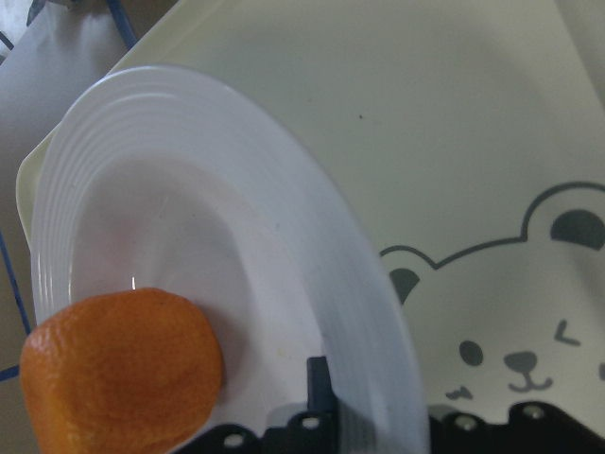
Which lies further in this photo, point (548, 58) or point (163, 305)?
point (163, 305)

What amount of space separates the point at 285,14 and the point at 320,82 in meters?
0.038

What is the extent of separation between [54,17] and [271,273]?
0.274m

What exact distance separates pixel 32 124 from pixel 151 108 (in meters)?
0.250

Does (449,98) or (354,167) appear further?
(354,167)

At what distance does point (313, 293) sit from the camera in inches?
4.98

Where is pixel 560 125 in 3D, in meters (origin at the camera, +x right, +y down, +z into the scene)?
(0.089, -0.035, 0.153)

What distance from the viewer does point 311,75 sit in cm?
20.2

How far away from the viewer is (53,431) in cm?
14.9

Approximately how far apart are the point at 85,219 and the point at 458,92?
16.8 centimetres

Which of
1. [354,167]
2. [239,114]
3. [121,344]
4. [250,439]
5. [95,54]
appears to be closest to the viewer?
[250,439]

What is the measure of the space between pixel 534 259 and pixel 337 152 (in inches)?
3.60

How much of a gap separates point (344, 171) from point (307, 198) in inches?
3.10

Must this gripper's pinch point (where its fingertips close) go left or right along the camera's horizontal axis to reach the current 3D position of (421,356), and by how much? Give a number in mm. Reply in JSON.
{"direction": "right", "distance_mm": 39}

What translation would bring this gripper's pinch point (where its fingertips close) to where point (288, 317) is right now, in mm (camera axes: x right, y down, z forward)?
(-18, -24, 4)

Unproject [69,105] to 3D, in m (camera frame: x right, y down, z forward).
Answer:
(-0.167, -0.086, 0.311)

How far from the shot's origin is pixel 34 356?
0.157 metres

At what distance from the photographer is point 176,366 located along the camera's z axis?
0.170 meters

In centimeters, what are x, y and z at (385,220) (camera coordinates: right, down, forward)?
(3.5, -0.3, 19.1)

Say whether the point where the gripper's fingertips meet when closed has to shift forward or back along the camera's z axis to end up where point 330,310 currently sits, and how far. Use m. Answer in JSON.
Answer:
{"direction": "back", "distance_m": 0.037}

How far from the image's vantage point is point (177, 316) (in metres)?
0.182

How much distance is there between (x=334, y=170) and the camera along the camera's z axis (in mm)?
200

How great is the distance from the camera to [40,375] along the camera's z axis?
0.498 feet

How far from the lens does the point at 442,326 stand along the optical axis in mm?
184

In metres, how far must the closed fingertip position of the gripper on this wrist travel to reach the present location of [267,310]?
0.038

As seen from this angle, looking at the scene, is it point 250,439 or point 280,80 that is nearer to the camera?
point 250,439

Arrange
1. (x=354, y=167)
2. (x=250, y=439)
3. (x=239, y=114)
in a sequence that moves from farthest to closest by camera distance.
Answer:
(x=354, y=167) > (x=239, y=114) > (x=250, y=439)
